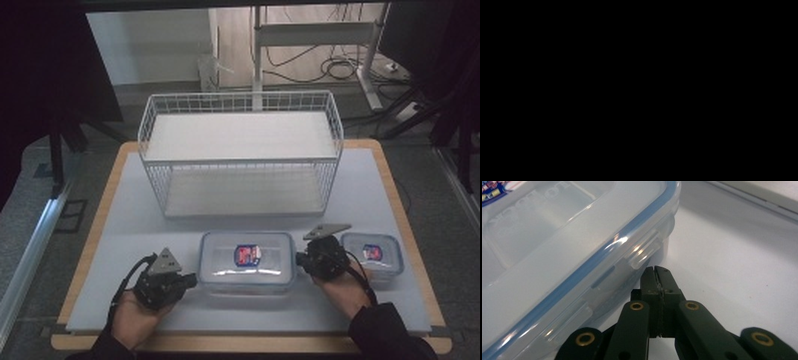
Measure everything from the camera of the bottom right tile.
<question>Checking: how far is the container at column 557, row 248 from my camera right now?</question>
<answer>161 mm</answer>
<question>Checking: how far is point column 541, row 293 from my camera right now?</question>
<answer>142 mm</answer>
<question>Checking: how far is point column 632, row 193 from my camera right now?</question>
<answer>179 mm</answer>
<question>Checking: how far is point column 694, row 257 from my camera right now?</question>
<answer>140 mm</answer>
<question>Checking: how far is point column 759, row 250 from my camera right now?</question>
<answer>134 mm</answer>
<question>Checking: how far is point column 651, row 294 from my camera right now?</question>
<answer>78 mm</answer>
